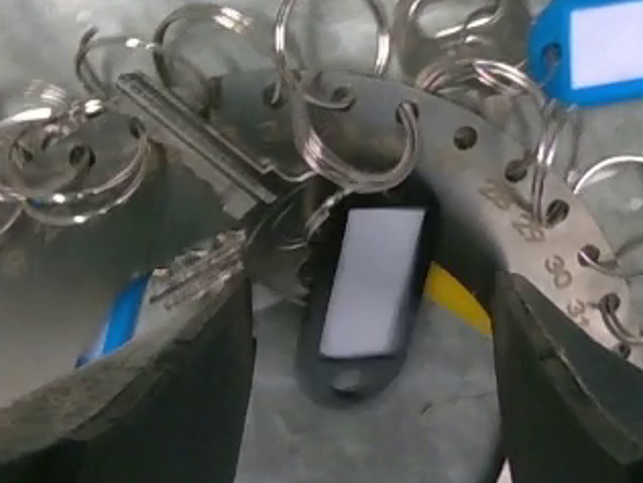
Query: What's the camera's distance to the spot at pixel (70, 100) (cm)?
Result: 14 cm, roughly.
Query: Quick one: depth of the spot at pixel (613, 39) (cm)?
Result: That's 13 cm.
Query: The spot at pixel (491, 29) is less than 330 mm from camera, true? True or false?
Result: True.
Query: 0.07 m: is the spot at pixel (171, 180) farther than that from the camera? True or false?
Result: True.
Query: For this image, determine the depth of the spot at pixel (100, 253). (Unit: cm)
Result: Estimated at 15 cm.
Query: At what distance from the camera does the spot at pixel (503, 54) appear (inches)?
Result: Looks like 6 in.
